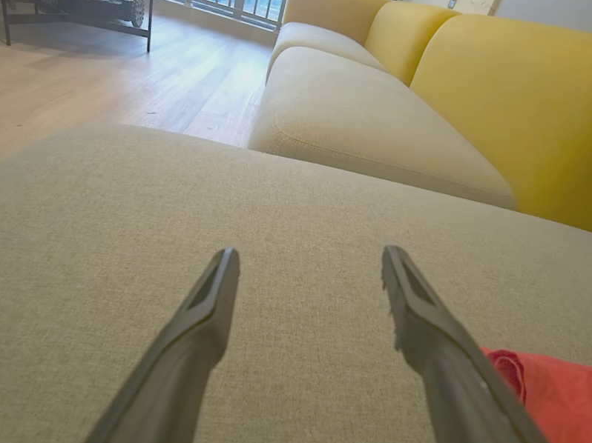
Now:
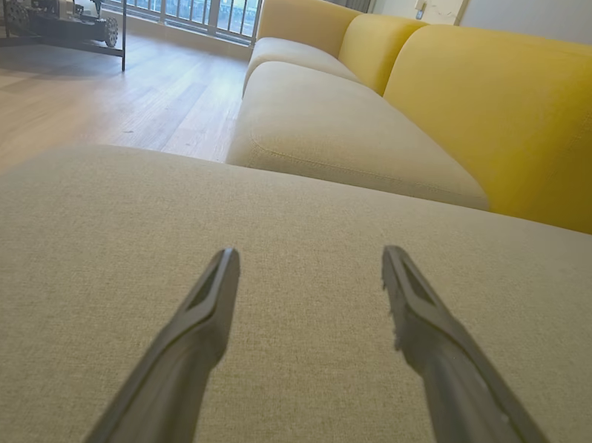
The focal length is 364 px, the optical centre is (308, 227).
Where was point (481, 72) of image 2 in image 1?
[516, 65]
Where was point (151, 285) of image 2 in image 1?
[170, 272]
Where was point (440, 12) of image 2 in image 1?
[473, 1]
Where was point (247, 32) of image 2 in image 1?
[273, 16]
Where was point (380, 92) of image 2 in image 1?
[407, 83]
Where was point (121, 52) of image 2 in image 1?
[146, 33]
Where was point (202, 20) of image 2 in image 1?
[228, 3]
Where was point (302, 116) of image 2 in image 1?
[327, 104]
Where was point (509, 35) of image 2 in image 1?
[548, 27]
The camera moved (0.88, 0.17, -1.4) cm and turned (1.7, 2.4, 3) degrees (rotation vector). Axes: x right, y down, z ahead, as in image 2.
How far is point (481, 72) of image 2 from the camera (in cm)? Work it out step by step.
Match in image 1: (516, 65)
Lens distortion: small
Corrected for the turn = (516, 65) rotated by (-1.7, -2.4, -3) degrees = (486, 71)
Shift in x = 486 - 481 = 5 px, too small to triangulate
Estimated depth ~ 99.2 cm
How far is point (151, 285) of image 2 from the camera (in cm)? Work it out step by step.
Match in image 1: (170, 272)
Lens distortion: small
Corrected for the turn = (170, 272) rotated by (-1.7, -2.4, -3) degrees = (155, 292)
Shift in y = 292 - 285 = 7 px, too small to triangulate
Estimated depth ~ 25.9 cm
